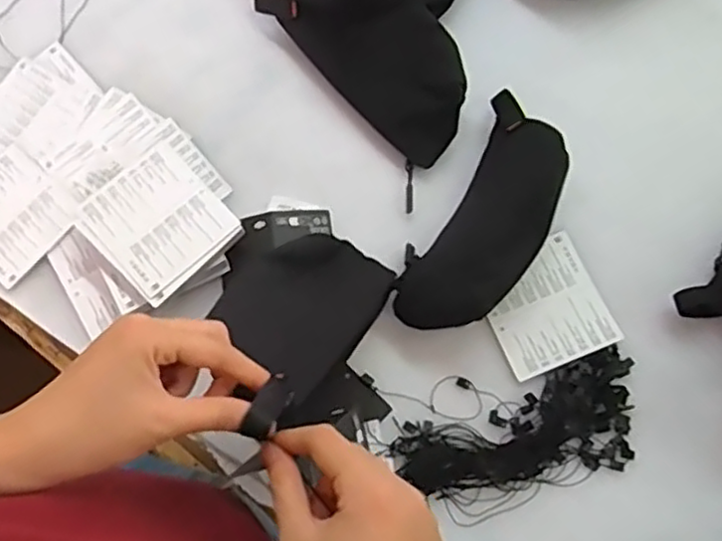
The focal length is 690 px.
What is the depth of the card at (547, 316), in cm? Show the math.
Edges: (547, 237), (608, 346)
Real size ≈ 10.0 cm
Size in the image = √((608 - 547)² + (346 - 237)²) = 125 px
Depth = focal length × real size / size in the image = 690 × 10.0 / 125 = 55.2 cm
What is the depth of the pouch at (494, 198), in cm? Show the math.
Edges: (540, 120), (417, 329)
Real size ≈ 19.0 cm
Size in the image = √((540 - 417)² + (329 - 120)²) = 243 px
Depth = focal length × real size / size in the image = 690 × 19.0 / 243 = 54.0 cm
